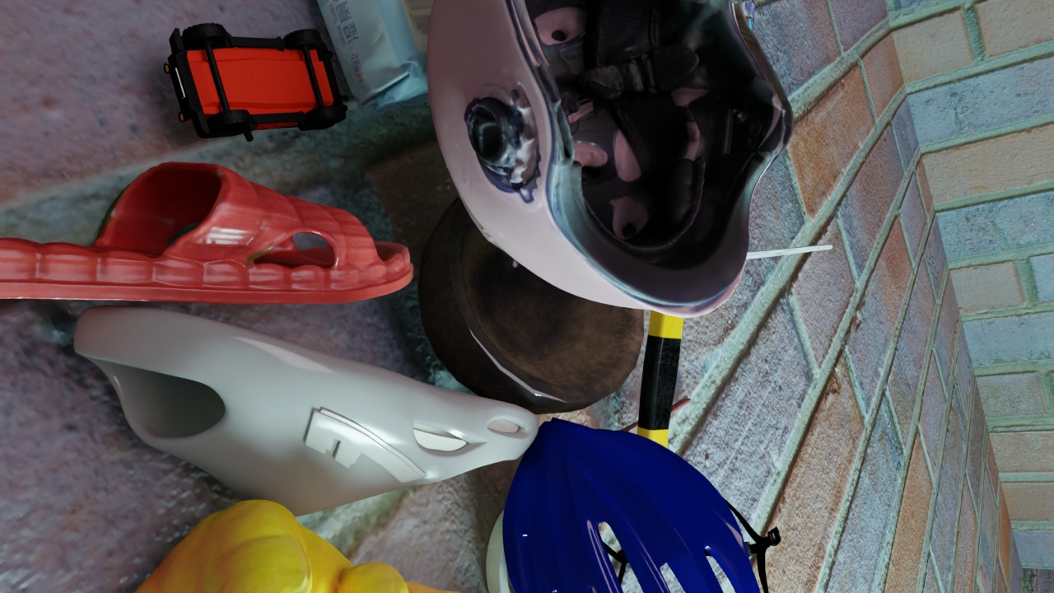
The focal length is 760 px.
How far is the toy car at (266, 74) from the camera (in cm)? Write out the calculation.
Opposite edges: (165, 71), (337, 81)
Physical size across the view ≈ 9.1 cm
Apparent size = √((337 - 165)² + (81 - 71)²) = 172 px
Depth = focal length · physical size / apparent size = 760 · 9.1 / 172 = 40.2 cm
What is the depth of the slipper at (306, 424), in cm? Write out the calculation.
Opposite edges: (75, 325), (526, 451)
Physical size across the view ≈ 23.8 cm
Apparent size = √((526 - 75)² + (451 - 325)²) = 468 px
Depth = focal length · physical size / apparent size = 760 · 23.8 / 468 = 38.6 cm
